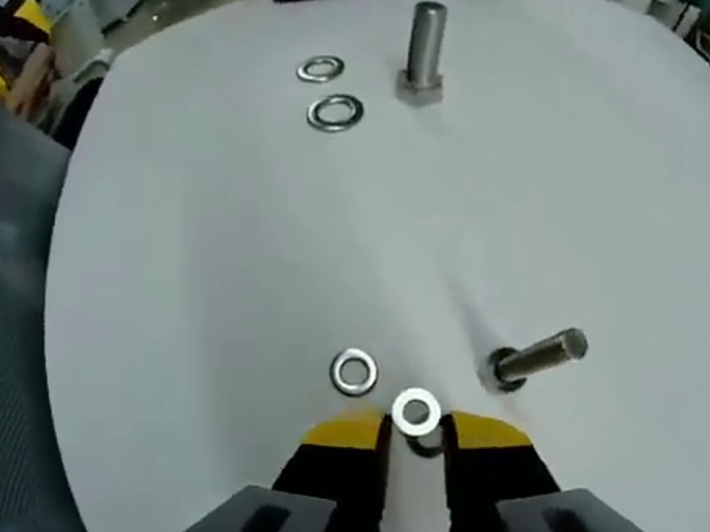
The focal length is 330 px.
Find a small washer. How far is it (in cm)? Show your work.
Pixel: (353, 354)
Edge pixels: (331, 372), (377, 372)
Size in the image = 377 − 331 = 46 px
True size ≈ 1.9 cm
Depth = focal length × true size / size in the image = 330 × 1.9 / 46 = 13.6 cm
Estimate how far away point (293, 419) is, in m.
0.118
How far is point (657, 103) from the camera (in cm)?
26.1
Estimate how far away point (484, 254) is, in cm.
15.7
